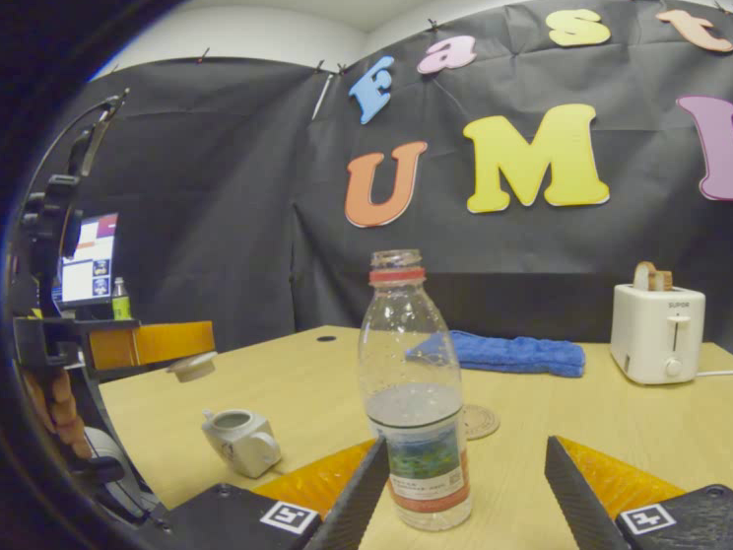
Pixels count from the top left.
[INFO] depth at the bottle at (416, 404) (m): 0.150
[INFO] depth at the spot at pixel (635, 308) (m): 0.340
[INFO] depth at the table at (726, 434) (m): 0.121
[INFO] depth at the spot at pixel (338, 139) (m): 1.262
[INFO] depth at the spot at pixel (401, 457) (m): 0.154
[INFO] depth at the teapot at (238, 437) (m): 0.239
